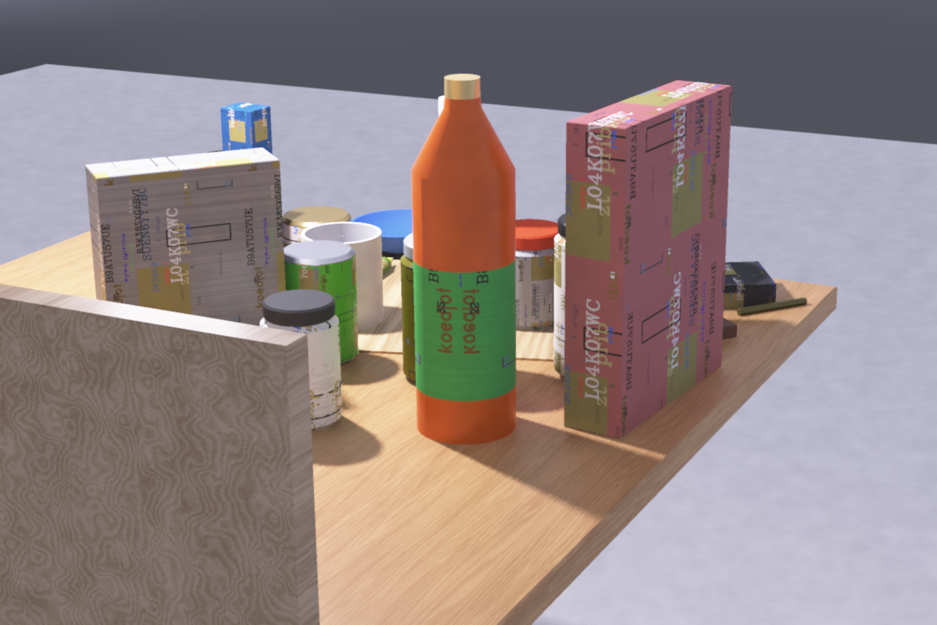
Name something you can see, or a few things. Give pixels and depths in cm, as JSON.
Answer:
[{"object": "bottle", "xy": [464, 274], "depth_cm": 142.5}]

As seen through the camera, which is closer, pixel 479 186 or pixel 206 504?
pixel 206 504

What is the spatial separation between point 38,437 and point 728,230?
424.9cm

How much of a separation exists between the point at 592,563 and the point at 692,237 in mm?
1566

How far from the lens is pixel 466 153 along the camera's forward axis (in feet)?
4.608

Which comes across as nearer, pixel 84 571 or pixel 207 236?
pixel 84 571

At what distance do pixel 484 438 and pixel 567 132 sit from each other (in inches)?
10.75

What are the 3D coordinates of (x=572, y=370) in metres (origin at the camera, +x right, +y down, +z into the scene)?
(0.091, 0.051, 1.488)

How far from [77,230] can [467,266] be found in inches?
154.01

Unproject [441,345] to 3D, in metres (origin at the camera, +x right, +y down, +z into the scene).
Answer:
(-0.023, 0.028, 1.450)

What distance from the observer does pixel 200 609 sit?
3.068ft

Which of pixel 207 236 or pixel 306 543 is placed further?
pixel 207 236

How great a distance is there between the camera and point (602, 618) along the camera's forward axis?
111.43 inches

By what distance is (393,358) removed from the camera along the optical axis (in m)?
1.684

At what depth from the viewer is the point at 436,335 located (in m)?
1.450

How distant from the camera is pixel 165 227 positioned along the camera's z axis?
5.095ft

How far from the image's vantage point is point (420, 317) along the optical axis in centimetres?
146.0

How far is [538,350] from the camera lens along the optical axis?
5.558ft
